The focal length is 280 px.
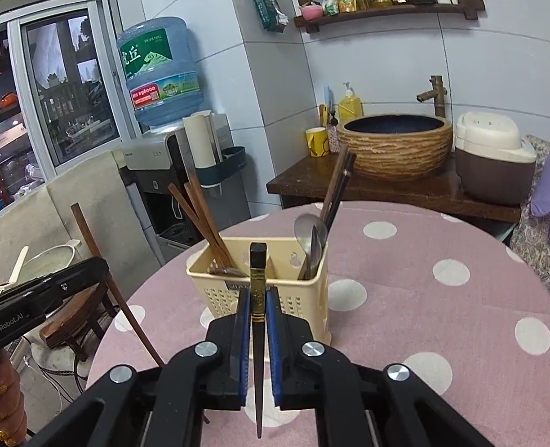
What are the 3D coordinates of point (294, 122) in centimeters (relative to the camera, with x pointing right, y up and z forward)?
(7.7, 39.2, 102.3)

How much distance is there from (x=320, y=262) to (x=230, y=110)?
0.827m

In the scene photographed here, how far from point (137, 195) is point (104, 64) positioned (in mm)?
589

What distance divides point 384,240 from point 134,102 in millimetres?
892

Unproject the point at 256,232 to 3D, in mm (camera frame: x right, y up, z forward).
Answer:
(-43, -20, 645)

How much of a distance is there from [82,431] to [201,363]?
0.041 metres

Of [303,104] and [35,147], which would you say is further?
[303,104]

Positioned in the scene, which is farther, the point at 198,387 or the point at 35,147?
the point at 35,147

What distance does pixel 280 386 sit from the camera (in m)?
0.067

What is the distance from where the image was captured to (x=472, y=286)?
1.158 ft

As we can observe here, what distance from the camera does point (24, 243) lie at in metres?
0.657

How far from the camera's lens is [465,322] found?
11.97 inches

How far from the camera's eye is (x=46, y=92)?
698 millimetres

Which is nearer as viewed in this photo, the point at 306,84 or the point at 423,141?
the point at 423,141

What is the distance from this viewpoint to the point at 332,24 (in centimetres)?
90.1

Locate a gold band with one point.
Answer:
(258, 290)

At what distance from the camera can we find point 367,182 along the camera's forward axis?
0.771 m

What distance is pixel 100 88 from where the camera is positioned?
88.4cm
